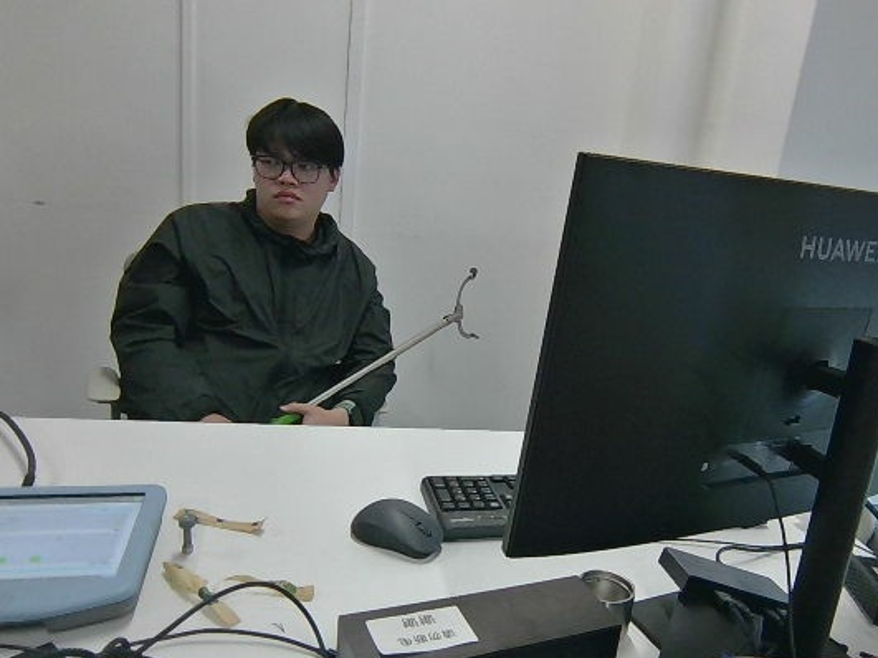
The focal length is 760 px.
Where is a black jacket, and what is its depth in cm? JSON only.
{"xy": [240, 321], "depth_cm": 153.3}
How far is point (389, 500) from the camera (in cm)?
88.3
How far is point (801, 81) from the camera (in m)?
1.71
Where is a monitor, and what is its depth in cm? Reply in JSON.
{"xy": [711, 290], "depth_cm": 58.3}
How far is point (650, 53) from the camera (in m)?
2.26
